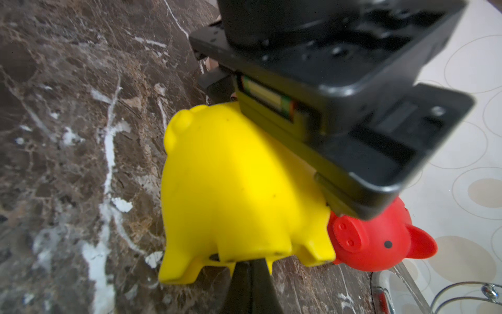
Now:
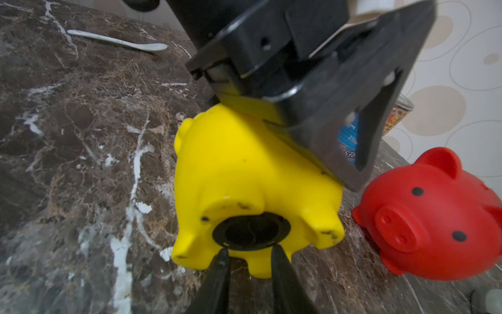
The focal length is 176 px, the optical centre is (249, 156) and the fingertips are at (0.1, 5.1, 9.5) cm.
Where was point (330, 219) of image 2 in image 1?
[329, 249]
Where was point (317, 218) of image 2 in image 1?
[320, 249]
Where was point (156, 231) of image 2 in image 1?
[139, 234]
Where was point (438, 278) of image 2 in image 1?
[363, 269]
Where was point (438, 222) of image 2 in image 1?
[377, 233]
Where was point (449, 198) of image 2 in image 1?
[388, 217]
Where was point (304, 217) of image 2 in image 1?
[308, 247]
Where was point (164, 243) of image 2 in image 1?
[150, 247]
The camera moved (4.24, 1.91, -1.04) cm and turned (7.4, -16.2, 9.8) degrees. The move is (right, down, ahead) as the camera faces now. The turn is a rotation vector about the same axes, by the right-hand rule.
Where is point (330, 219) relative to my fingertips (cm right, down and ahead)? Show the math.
In image 1: (329, 249)
Lens distortion: small
Corrected for the turn = (329, 249) rotated by (-7.4, 16.2, -9.8) degrees = (436, 281)
Parallax in x = 436 - 330 = 106 px
Pixels from centre = 436 - 249 = 187 px
Depth = (focal length × move right - pixels from centre × move ahead) / parallax = (176 × 4.24 - 187 × (-1.04)) / 106 = (746.24 - (-194.48)) / 106 = 940.72 / 106 = 8.9 cm
Right of the camera ≈ 4.1 cm
Down from the camera ≈ 3.0 cm
From the fingertips = (right, down, depth) - fingertips = (4.1, 3.0, 8.9) - (0.1, 5.1, 9.5) = (4.0, -2.1, -0.6) cm
Between the fingers? no
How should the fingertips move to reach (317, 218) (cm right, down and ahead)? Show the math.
In image 1: (320, 249)
Lens distortion: small
Corrected for the turn = (320, 249) rotated by (-7.4, 16.2, -9.8) degrees = (421, 281)
Parallax in x = 421 - 317 = 104 px
Pixels from centre = 421 - 249 = 172 px
Depth = (focal length × move right - pixels from centre × move ahead) / parallax = (176 × 4.24 - 172 × (-1.04)) / 104 = (746.24 - (-178.88)) / 104 = 925.12 / 104 = 8.9 cm
Right of the camera ≈ 3.4 cm
Down from the camera ≈ 2.9 cm
From the fingertips = (right, down, depth) - fingertips = (3.4, 2.9, 8.9) - (0.1, 5.1, 9.5) = (3.3, -2.2, -0.6) cm
Between the fingers? no
